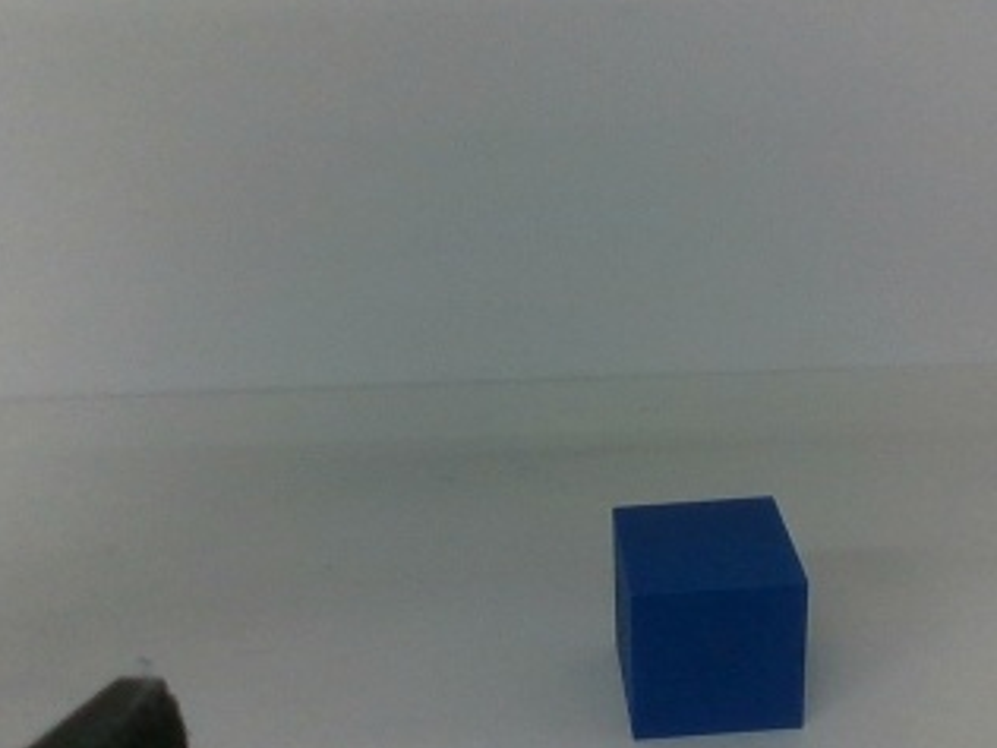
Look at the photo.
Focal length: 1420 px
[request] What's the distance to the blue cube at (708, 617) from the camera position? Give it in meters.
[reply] 0.395 m
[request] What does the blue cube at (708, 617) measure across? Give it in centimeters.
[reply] 5.4 cm
